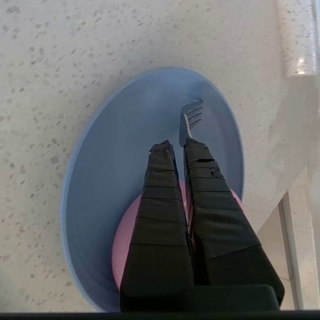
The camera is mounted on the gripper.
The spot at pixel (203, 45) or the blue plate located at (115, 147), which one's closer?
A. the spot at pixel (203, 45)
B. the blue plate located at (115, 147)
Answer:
B
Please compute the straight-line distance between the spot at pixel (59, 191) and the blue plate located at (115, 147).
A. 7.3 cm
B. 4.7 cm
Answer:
B
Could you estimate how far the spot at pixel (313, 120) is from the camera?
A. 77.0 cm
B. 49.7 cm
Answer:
B
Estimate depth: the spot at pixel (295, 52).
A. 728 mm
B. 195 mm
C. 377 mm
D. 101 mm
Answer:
C
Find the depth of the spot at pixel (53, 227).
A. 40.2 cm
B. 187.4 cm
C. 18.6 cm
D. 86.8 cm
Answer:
C
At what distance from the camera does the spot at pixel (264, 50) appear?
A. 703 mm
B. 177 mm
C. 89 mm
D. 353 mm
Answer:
D
